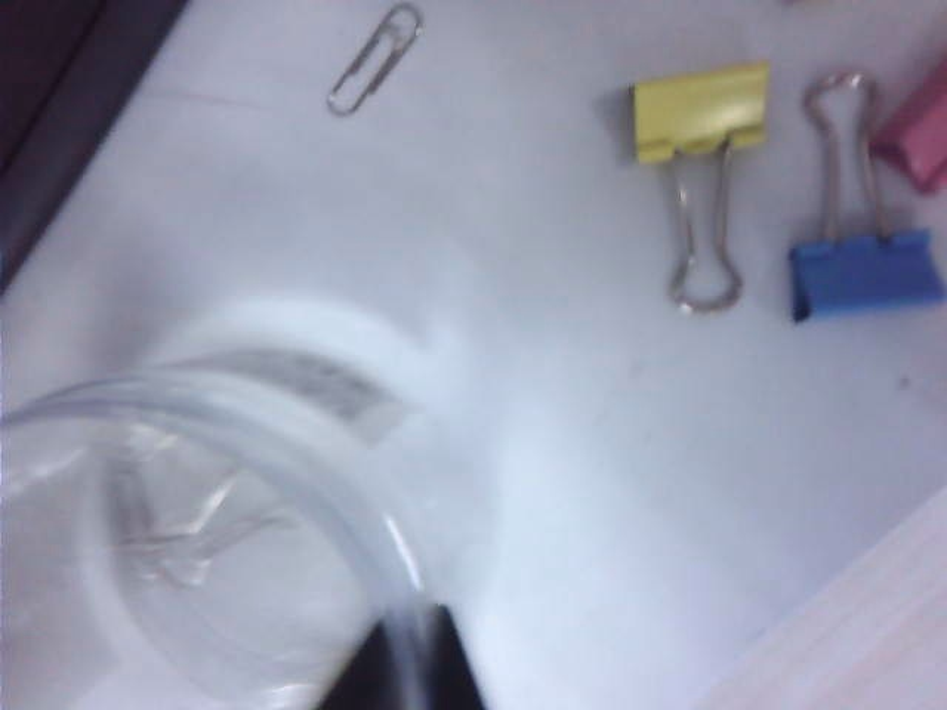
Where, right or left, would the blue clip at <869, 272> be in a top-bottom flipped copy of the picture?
right
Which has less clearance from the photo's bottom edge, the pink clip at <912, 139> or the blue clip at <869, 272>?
the blue clip
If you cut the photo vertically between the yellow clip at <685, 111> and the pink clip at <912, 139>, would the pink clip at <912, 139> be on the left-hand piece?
no
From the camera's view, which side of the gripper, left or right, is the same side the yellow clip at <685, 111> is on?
right
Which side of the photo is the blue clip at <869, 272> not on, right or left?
left
